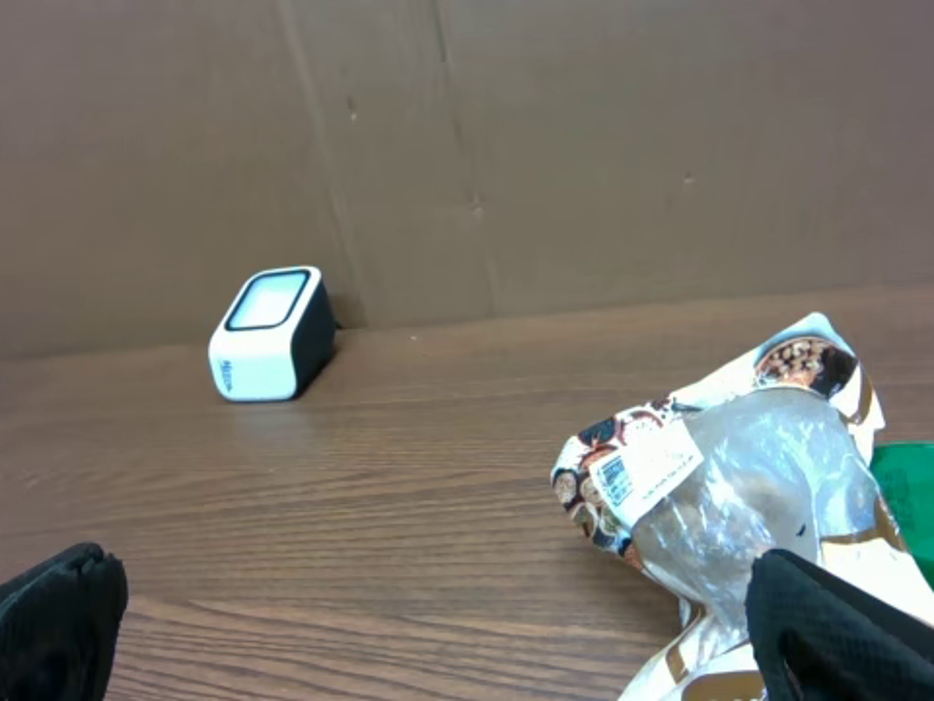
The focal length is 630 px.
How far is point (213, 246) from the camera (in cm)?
72.3
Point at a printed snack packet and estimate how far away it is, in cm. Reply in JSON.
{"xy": [715, 476], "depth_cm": 25.1}
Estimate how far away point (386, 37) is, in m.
0.563
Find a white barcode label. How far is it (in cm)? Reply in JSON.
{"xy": [645, 468], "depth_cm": 27.5}
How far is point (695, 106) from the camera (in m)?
0.522
